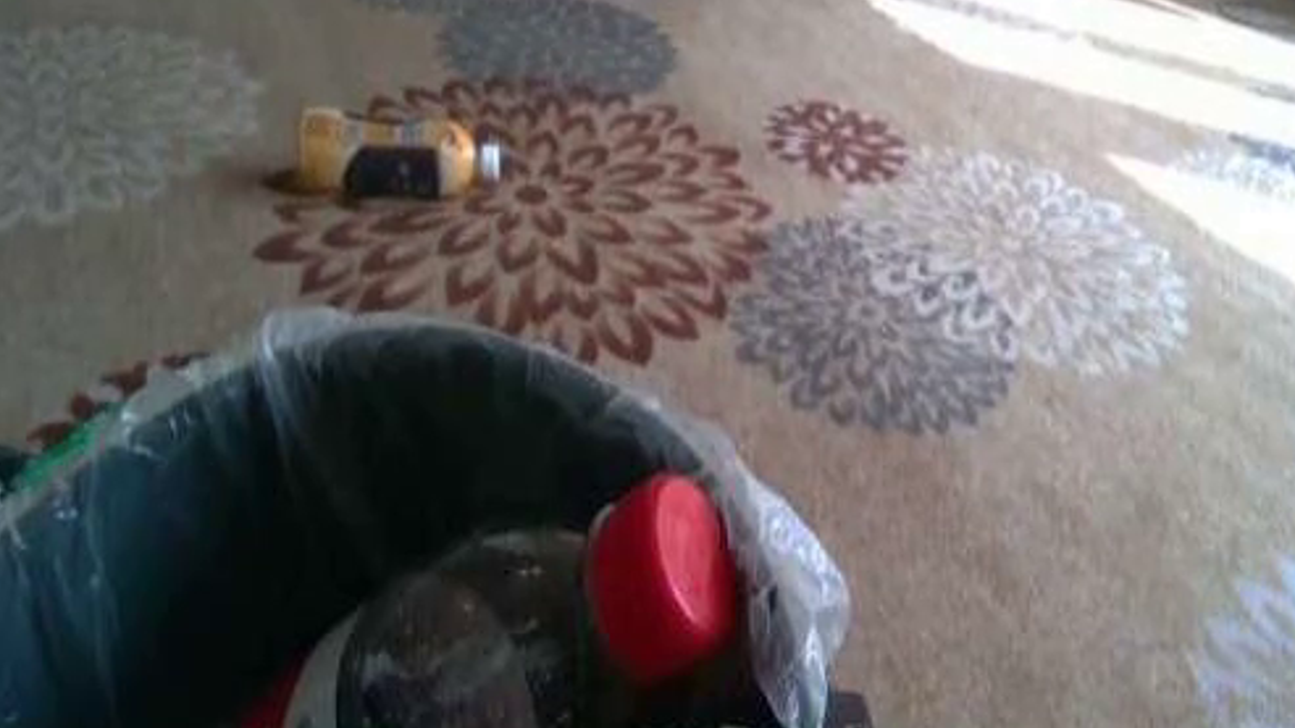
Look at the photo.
Using depth, how far is the red cap from the translucent liner?
Answer:
roughly 119mm
How much jaw opening does the red cap require?
Answer:
30mm wide.
Guess how far the red cap is from the lens.
Answer:
About 162mm from the camera.
